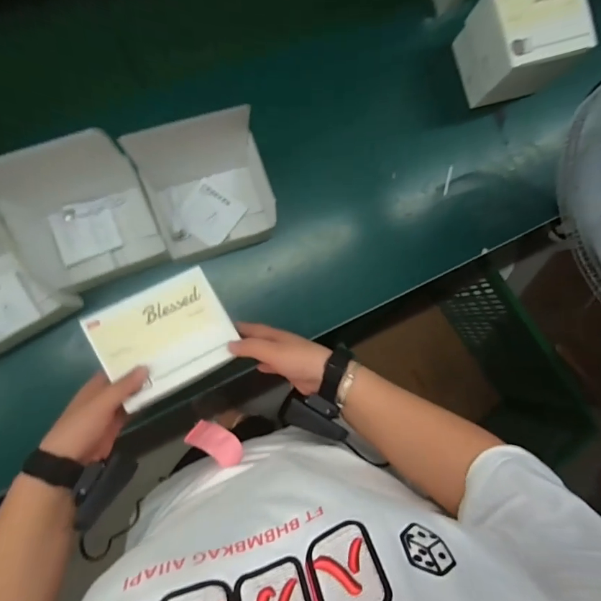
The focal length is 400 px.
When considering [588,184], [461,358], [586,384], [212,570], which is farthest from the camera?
[461,358]

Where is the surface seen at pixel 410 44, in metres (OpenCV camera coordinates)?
(0.190, -0.432, 0.675)

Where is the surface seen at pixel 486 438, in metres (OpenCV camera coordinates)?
(0.187, 0.138, 0.386)

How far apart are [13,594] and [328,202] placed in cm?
65.0

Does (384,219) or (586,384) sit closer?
(384,219)

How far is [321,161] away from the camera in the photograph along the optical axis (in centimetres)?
73.5

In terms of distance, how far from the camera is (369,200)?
735 millimetres

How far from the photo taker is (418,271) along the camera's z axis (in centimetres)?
77.2

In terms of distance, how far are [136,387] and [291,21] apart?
612 mm

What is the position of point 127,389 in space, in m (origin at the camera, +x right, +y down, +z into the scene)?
(-0.186, 0.097, 0.452)

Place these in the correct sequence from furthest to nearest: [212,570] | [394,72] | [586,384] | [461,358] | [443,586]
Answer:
[461,358]
[586,384]
[394,72]
[212,570]
[443,586]

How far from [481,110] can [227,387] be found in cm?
103.1

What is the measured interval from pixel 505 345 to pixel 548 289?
0.263 metres

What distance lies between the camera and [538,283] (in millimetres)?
1330

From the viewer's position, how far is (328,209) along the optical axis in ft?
2.430

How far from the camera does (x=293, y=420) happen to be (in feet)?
1.475

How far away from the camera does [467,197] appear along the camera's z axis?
70.7 cm

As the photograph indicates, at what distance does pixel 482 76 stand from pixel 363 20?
0.218 metres

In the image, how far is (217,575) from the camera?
23.7cm

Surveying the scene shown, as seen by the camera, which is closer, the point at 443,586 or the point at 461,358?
the point at 443,586

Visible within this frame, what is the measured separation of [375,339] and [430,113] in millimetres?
857

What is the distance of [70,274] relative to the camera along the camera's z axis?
598mm

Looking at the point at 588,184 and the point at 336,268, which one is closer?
the point at 588,184
